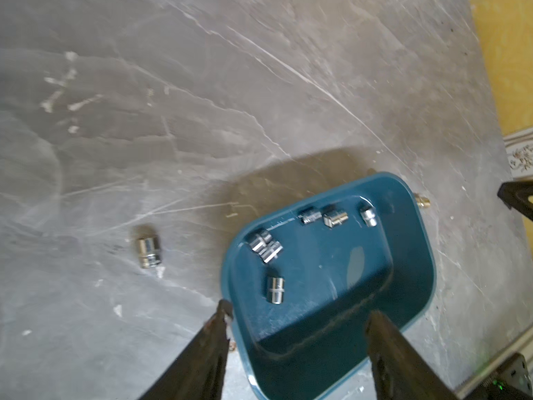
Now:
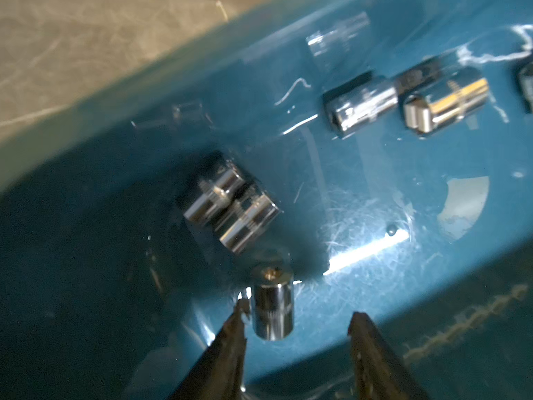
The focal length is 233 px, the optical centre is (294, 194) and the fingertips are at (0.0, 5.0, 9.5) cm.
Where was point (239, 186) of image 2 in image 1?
[269, 239]
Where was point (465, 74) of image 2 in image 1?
[341, 210]
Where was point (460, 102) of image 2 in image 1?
[339, 218]
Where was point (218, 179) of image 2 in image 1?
[262, 235]
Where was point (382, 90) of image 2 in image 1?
[316, 211]
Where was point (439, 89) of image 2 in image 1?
[333, 213]
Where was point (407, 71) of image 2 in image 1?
[324, 206]
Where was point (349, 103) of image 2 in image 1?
[306, 215]
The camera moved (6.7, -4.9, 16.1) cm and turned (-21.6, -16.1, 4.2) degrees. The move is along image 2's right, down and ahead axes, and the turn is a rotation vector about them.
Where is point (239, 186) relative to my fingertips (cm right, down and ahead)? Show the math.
In image 1: (269, 239)
Lens distortion: small
Without the rotation = (269, 239) rotated by (21.6, 16.1, -4.2) degrees = (336, 149)
Parallax in x = 336 − 239 = 97 px
Pixels from centre = 336 − 294 = 42 px
Depth = (focal length × move right − pixels from centre × move ahead) / parallax = (233 × 6.7 − 42 × 16.1) / 97 = (1561.1 − 676.2) / 97 = 884.9 / 97 = 9.1 cm
Right of the camera = (x − centre x) × depth / focal length = (239 − 294) × 9.1 / 233 = -2.1 cm
Down from the camera = (y − centre y) × depth / focal length = (186 − 194) × 9.1 / 233 = -0.3 cm
From the fingertips = (right, down, depth) − fingertips = (-2.1, -0.3, 9.1) − (0.0, 5.0, 9.5) = (-2.1, -5.3, -0.4) cm
Would the fingertips close on that exact spot? no
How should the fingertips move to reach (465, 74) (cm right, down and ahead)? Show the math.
In image 1: (341, 210)
Lens distortion: small
Without the rotation = (341, 210) rotated by (21.6, 16.1, -4.2) degrees = (419, 109)
Parallax in x = 419 − 465 = -46 px
Pixels from centre = 419 − 294 = 125 px
Depth = (focal length × move right − pixels from centre × move ahead) / parallax = (233 × 6.7 − 125 × 16.1) / (-46) = (1561.1 − 2012.5) / (-46) = -451.4 / (-46) = 9.8 cm
Right of the camera ≈ 7.2 cm
Down from the camera ≈ -4.7 cm
From the fingertips = (right, down, depth) − fingertips = (7.2, -4.7, 9.8) − (0.0, 5.0, 9.5) = (7.2, -9.7, 0.3) cm
Would the fingertips close on that exact spot? no
